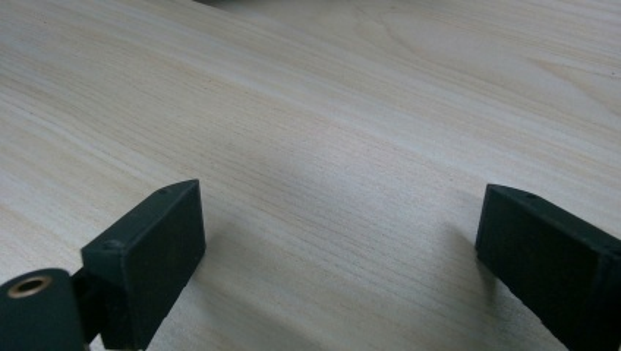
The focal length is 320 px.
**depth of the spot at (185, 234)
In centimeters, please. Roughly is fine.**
Depth: 8 centimeters.

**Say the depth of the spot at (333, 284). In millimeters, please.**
About 102 millimeters.

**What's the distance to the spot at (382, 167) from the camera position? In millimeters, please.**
About 124 millimeters from the camera.

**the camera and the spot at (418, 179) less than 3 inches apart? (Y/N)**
N

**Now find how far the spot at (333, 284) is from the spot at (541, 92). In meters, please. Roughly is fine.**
Just about 0.13 meters.

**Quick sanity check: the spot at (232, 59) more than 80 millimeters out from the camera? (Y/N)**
Y

